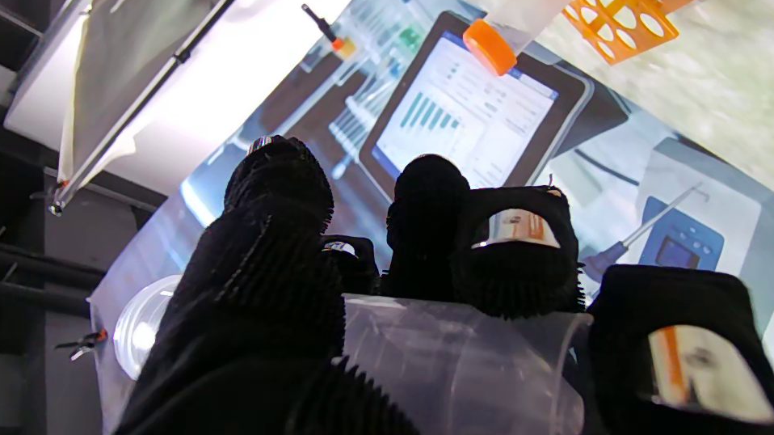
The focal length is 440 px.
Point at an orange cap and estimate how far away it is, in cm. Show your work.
Position in the image: (485, 42)
Opposite edges: (469, 27), (510, 68)
Size in pixels = √((510 − 469)² + (68 − 27)²) = 58 px
True size ≈ 3.3 cm
Distance from the camera = focal length × true size ÷ size in pixels = 440 × 3.3 ÷ 58 = 25.0 cm
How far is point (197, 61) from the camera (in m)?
1.345
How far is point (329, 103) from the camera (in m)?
1.016
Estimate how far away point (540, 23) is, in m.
0.256
